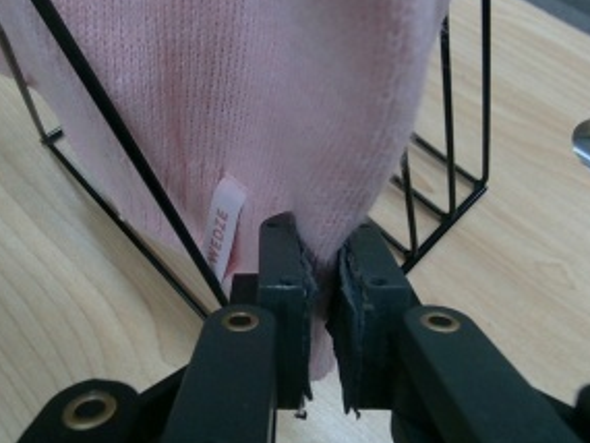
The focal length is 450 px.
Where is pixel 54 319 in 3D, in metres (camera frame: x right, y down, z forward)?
(-0.111, 0.045, 0.202)

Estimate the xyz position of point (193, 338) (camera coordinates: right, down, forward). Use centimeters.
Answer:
(-4.6, 5.3, 20.3)

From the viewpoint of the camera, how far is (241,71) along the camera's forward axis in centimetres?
10.5

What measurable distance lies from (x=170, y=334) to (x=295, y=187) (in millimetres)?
133

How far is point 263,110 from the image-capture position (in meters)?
0.105

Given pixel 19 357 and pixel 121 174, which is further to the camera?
pixel 19 357

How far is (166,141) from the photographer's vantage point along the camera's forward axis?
13.1 cm

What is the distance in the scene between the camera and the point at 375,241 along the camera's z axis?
95mm

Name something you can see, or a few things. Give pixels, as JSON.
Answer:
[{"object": "fabric", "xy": [274, 87]}]

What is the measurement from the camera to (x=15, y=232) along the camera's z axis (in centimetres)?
22.0

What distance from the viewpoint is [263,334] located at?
0.067m

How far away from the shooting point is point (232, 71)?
10.7 cm

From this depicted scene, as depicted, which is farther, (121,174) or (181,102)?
(121,174)

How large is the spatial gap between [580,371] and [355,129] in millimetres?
197

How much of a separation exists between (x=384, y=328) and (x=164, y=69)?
8.3 centimetres

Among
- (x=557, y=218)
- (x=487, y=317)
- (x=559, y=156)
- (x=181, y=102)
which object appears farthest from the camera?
(x=559, y=156)

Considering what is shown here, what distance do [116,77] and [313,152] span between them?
2.37 inches

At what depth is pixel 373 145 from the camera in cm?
8.0
